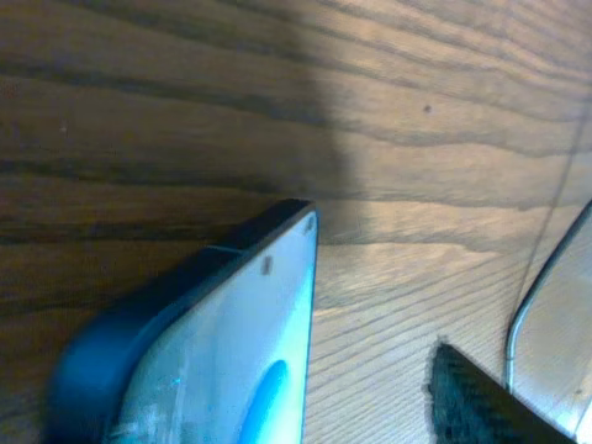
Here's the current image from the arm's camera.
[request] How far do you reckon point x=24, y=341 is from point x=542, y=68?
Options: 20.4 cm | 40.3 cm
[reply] 20.4 cm
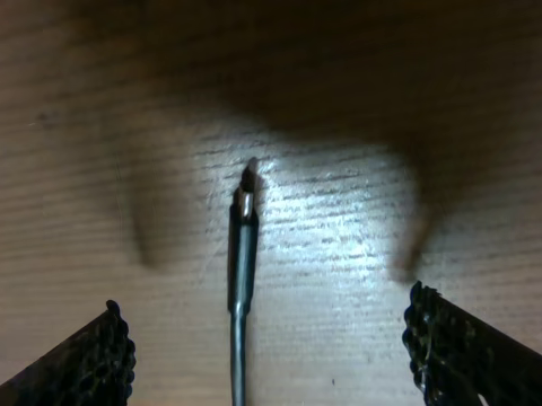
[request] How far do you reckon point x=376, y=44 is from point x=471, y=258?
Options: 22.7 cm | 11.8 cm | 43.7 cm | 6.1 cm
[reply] 6.1 cm
